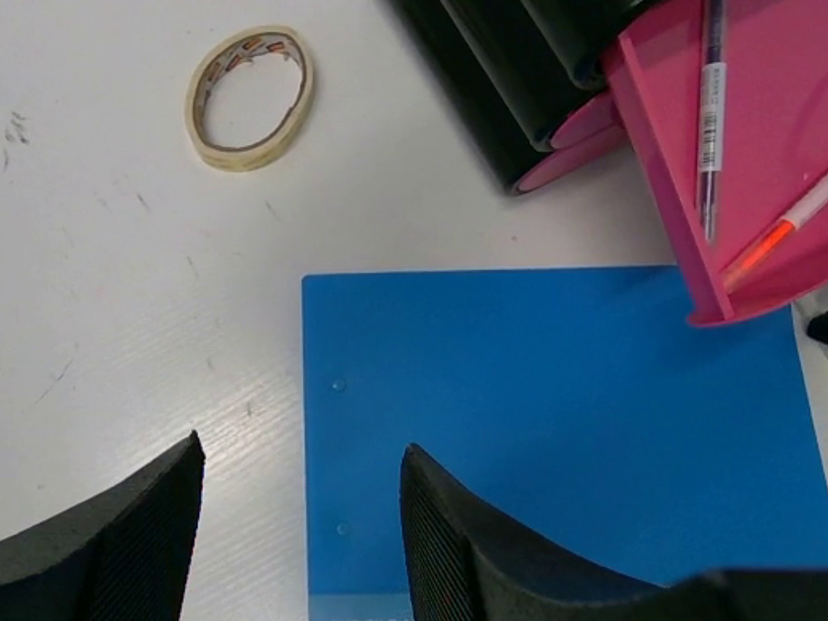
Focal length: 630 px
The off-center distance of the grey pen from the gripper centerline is 18.2 cm to the right.
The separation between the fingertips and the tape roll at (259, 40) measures 37.0 cm.
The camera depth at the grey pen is 28.3 cm.
